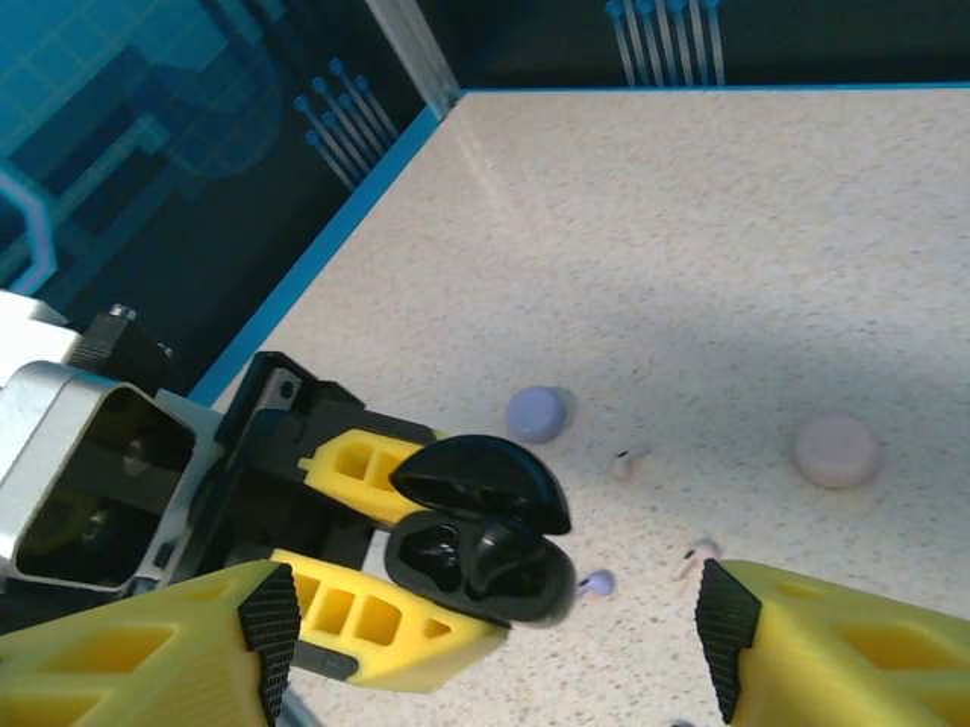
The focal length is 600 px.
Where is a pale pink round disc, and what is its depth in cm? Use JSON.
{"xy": [837, 453], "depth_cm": 36.9}
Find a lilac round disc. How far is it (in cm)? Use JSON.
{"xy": [537, 409], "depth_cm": 48.4}
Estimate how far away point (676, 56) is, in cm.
65.8
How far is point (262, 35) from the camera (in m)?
0.717
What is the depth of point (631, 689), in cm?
36.2
